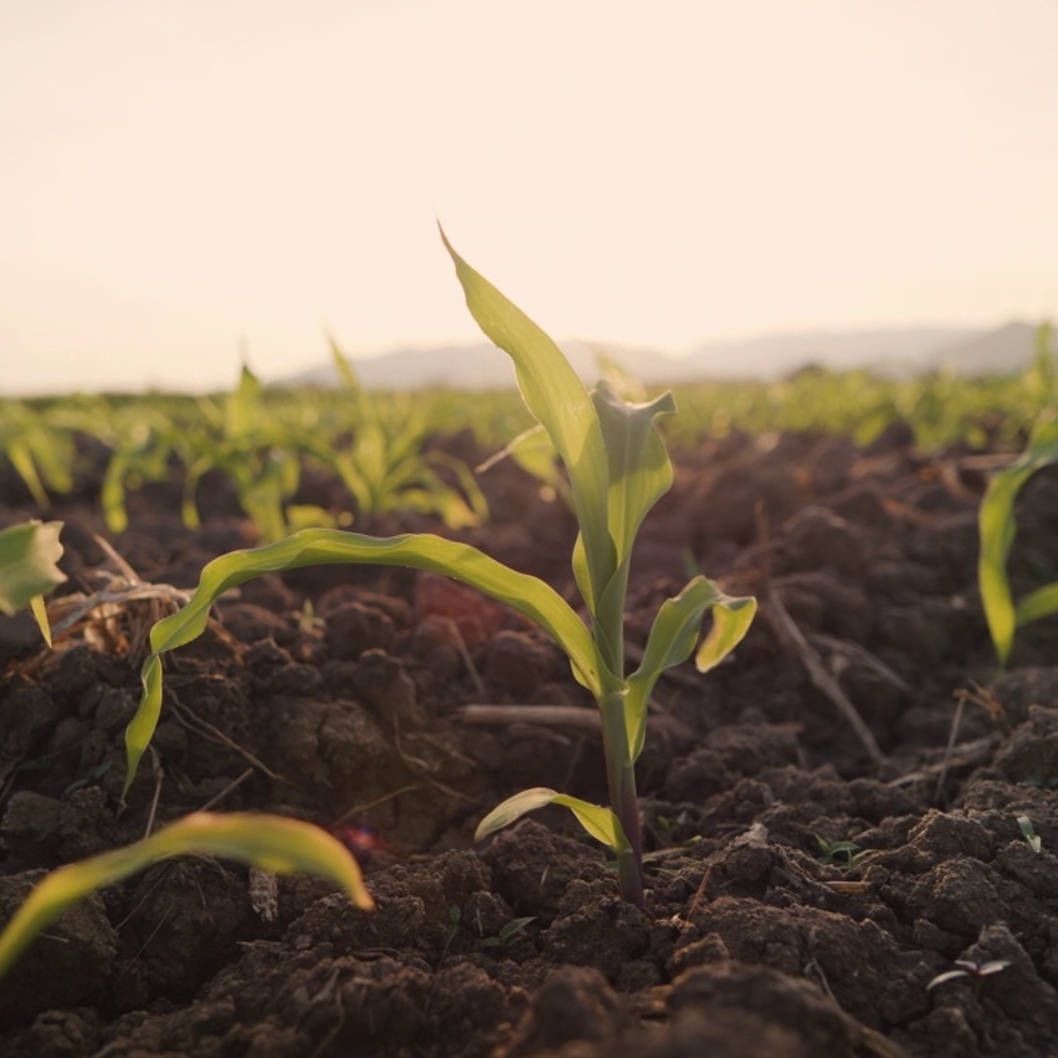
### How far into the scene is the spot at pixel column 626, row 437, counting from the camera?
I'd estimate 41.5 centimeters.

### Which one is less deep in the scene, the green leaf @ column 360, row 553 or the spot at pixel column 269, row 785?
I'd say the green leaf @ column 360, row 553.

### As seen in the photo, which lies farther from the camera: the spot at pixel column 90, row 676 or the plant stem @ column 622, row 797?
The spot at pixel column 90, row 676, it's more distant.

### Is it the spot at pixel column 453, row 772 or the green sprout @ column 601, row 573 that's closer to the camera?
The green sprout @ column 601, row 573 is closer.

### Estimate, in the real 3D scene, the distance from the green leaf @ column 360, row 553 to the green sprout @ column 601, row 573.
Estimated: 8.7 centimeters.

